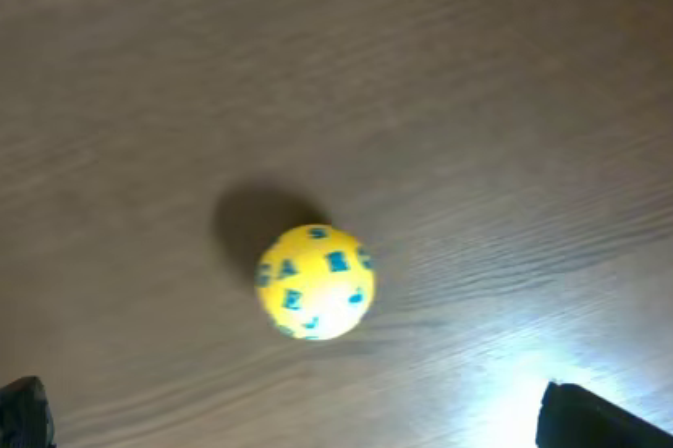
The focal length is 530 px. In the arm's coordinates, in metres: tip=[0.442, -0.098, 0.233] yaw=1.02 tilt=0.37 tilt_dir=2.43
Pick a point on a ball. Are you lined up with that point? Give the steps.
Ball: pixel (314, 274)
Spot straight below the gripper: (280, 256)
Error right in the picture ≈ 0.018 m
Error up in the picture ≈ -0.008 m
Picture right, in the arm's axes = (cos(yaw), sin(yaw)) = (cos(1.02), sin(1.02)) = (0.523, 0.852)
Picture up, in the arm's axes = (-sin(yaw), cos(yaw)) = (-0.852, 0.523)
Move = error right × picture right + error up × picture up = 0.018 × (0.523, 0.852) + (-0.008) × (-0.852, 0.523) = (0.016, 0.011) m
New position = tip + move = (0.442, -0.098) + (0.016, 0.011) = (0.458, -0.087) m
Length of the move = √(0.016² + 0.011²) = 0.019 m
Lined up (within 0.02 m)? 0.019 < 0.02, so yes
